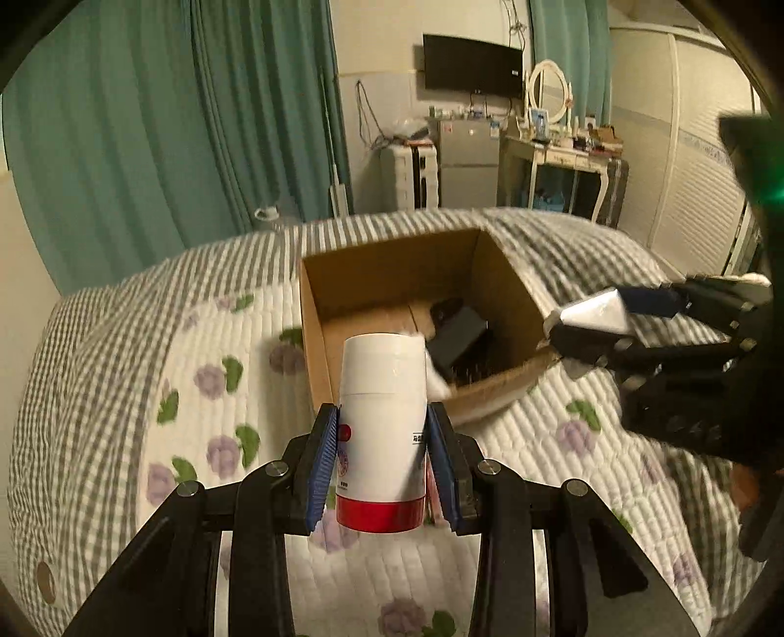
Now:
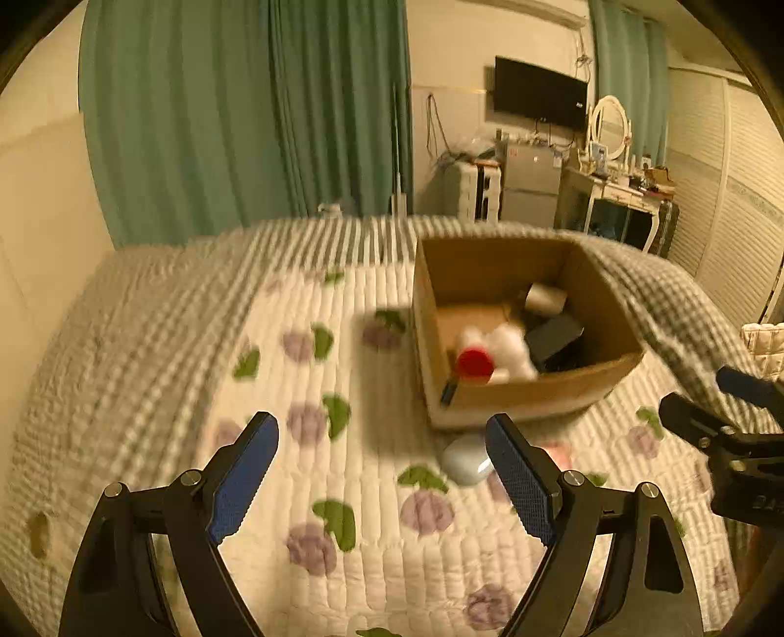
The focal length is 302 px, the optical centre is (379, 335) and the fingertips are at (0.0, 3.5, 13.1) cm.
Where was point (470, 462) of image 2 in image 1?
[367, 477]
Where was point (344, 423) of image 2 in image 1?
[254, 451]
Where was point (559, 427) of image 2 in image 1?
[475, 432]
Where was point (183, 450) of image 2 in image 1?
[127, 493]
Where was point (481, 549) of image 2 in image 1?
[387, 563]
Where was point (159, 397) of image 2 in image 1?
[105, 447]
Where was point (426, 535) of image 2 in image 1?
[333, 553]
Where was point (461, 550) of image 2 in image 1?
[368, 564]
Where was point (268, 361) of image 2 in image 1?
[186, 401]
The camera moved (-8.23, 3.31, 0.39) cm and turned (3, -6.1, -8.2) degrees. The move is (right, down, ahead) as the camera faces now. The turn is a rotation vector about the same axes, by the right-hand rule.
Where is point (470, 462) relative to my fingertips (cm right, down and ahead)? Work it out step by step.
Match in image 1: (367, 477)
Lens distortion: too large to triangulate
Estimated depth ≈ 25.0 cm
Right of the camera ≈ 8.3 cm
Down from the camera ≈ 11.5 cm
Offset = (right, down, depth) - fingertips = (8.3, 11.5, 25.0) - (0.0, 3.5, 13.1) = (8.3, 8.0, 11.9) cm
Between the fingers? no
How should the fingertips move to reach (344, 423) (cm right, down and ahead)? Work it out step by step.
Match in image 1: (254, 451)
Lens distortion: too large to triangulate
Estimated depth ≈ 28.0 cm
Right of the camera ≈ -3.4 cm
Down from the camera ≈ 8.4 cm
Offset = (right, down, depth) - fingertips = (-3.4, 8.4, 28.0) - (0.0, 3.5, 13.1) = (-3.4, 4.9, 14.9) cm
Between the fingers? no
